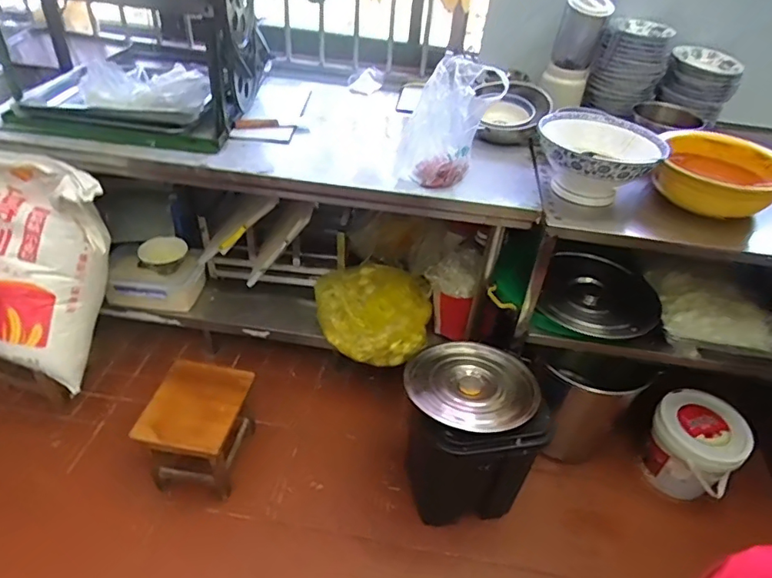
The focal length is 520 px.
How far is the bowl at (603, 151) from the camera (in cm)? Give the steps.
Edge pixels: (538, 124), (663, 160)
Actual span ≈ 30.9 cm
Span in pixels = √((663 − 538)² + (160 − 124)²) = 130 px
Depth = focal length × actual span ÷ span in pixels = 520 × 30.9 ÷ 130 = 123.6 cm
